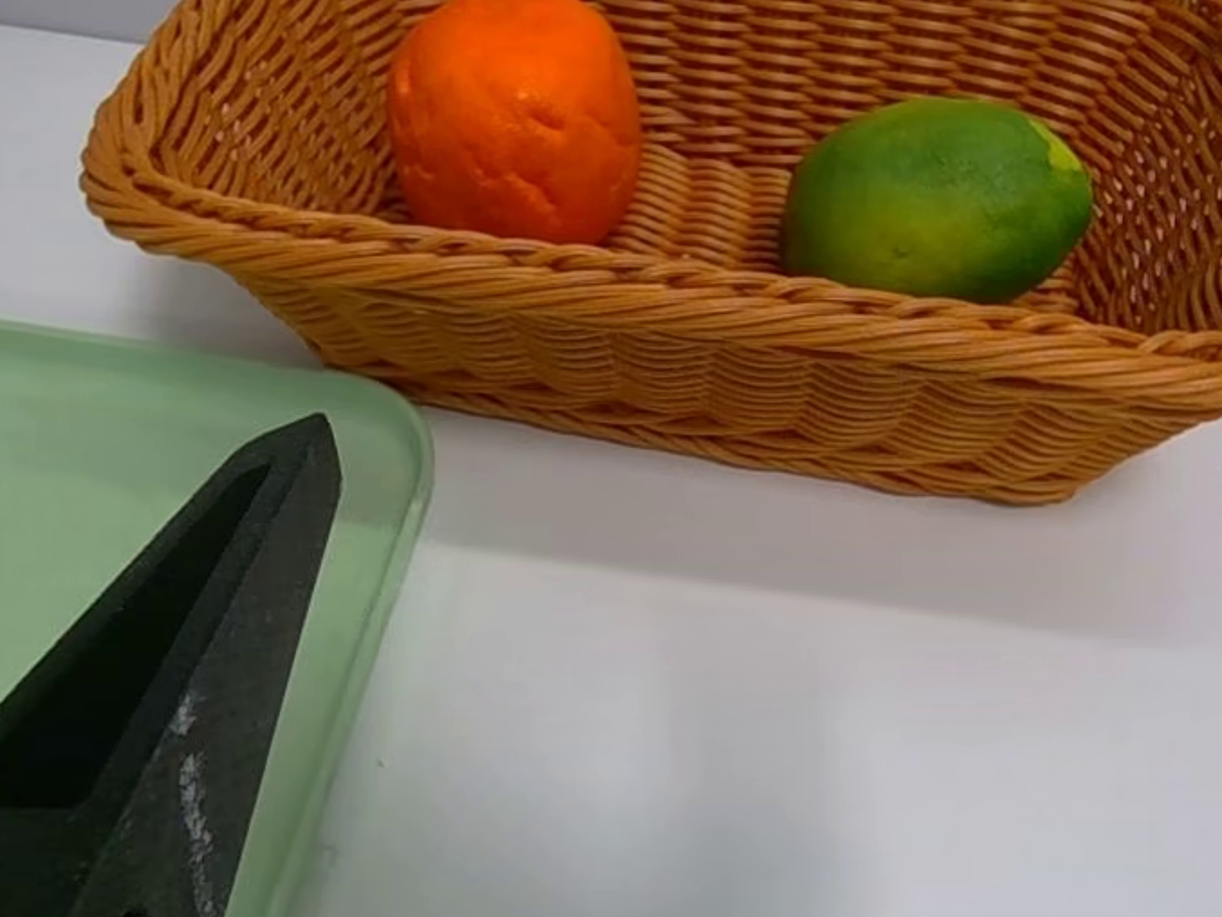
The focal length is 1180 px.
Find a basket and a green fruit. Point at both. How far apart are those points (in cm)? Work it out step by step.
Basket: at (802, 9), depth: about 38.2 cm
Green fruit: at (937, 208), depth: about 31.2 cm
Gap across the image: about 8.8 cm
Depth gap = 38.2 - 31.2 = 7.0 cm
Total distance = sqrt(gap across the image^2 + depth gap^2) = sqrt(8.8^2 + 7.0^2) = 11.2 cm
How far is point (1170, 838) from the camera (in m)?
0.28
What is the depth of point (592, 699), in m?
0.29
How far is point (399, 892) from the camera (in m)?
0.26
